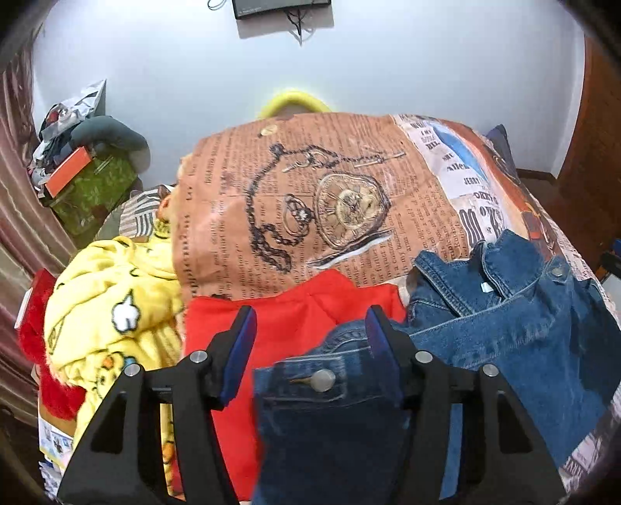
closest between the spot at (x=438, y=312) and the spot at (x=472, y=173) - The spot at (x=438, y=312)
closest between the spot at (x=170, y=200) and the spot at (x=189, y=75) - The spot at (x=170, y=200)
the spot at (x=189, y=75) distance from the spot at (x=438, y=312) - 1269mm
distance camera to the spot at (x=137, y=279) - 255mm
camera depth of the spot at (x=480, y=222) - 267mm
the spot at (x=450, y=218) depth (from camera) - 280mm
